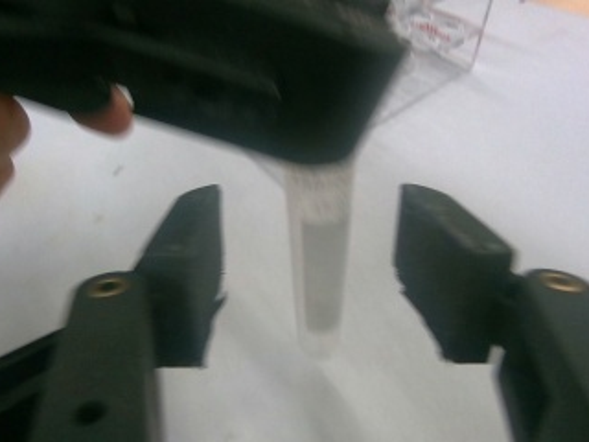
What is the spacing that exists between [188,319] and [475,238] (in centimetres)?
5.8

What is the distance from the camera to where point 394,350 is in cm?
17.0

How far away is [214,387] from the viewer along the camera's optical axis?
0.17 meters

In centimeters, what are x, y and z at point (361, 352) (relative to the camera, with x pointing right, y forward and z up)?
(2.8, 17.1, -5.6)

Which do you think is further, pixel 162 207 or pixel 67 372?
pixel 162 207

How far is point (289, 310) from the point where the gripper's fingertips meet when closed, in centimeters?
8.2

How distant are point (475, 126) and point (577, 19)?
0.17 meters

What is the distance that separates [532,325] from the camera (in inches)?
2.59

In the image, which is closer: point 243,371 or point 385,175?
point 243,371

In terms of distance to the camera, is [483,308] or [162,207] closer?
[483,308]

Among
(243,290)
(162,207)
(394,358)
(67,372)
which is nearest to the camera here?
(67,372)

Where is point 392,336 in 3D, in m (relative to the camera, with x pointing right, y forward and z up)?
(0.042, 0.174, -0.050)

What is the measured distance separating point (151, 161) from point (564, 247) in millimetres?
239

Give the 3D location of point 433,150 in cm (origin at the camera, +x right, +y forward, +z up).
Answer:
(8.4, 24.5, 4.3)

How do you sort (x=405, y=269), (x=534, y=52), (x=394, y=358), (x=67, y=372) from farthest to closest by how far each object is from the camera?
1. (x=534, y=52)
2. (x=394, y=358)
3. (x=405, y=269)
4. (x=67, y=372)

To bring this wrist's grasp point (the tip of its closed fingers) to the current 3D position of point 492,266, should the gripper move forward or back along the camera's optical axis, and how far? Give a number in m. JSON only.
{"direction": "back", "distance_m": 0.037}

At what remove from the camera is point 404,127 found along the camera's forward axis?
0.26 meters

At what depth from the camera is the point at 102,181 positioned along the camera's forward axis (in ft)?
0.83

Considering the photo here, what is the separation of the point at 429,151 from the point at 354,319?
0.395 feet

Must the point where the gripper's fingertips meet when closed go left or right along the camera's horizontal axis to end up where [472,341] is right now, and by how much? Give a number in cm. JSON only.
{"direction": "right", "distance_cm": 3.1}

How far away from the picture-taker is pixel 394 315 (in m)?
0.18

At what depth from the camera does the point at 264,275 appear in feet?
0.65

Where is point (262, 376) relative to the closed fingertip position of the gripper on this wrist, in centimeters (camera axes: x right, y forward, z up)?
(-1.9, 5.5, -5.9)

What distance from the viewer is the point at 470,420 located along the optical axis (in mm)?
151

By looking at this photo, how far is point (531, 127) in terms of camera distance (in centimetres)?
25.0

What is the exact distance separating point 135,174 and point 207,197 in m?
0.18

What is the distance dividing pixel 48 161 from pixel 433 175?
254 millimetres
